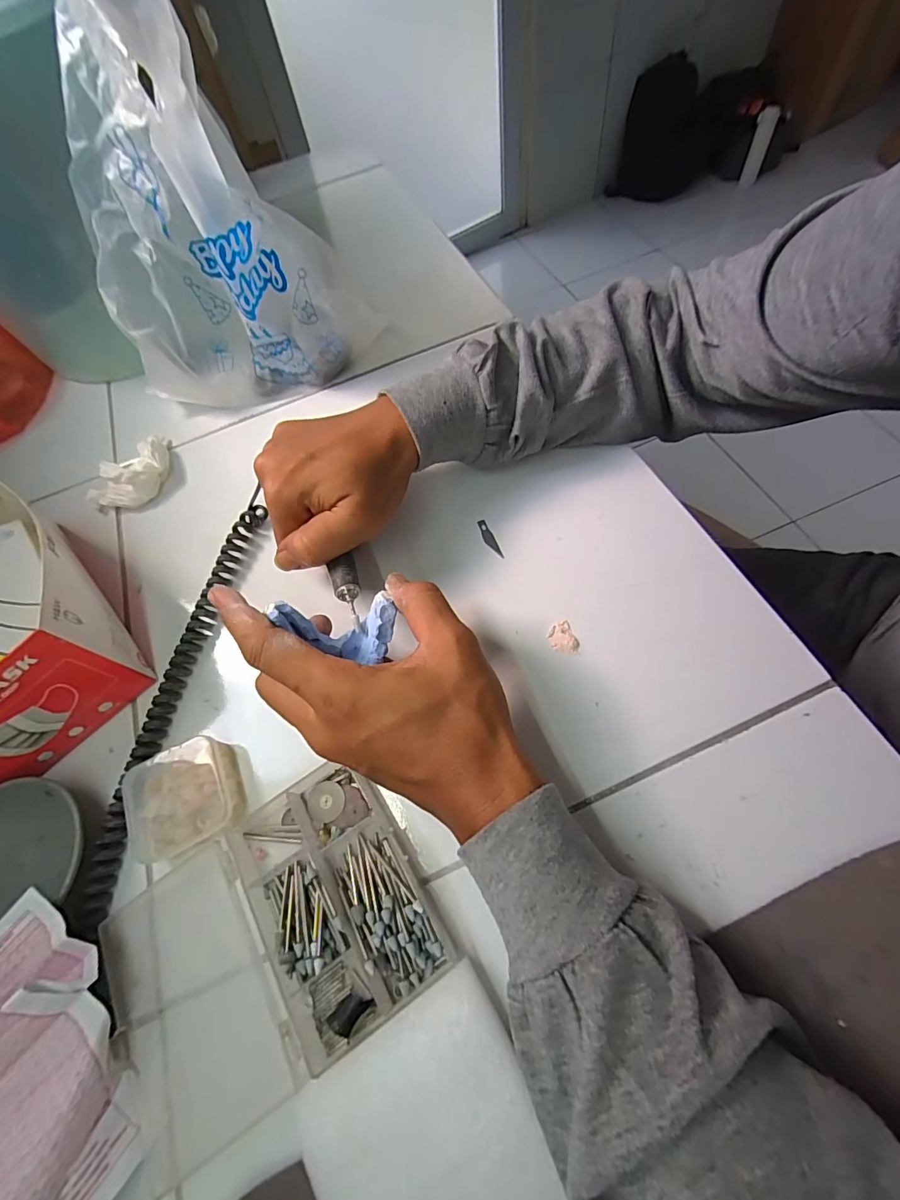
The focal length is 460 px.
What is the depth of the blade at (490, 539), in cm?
33.6
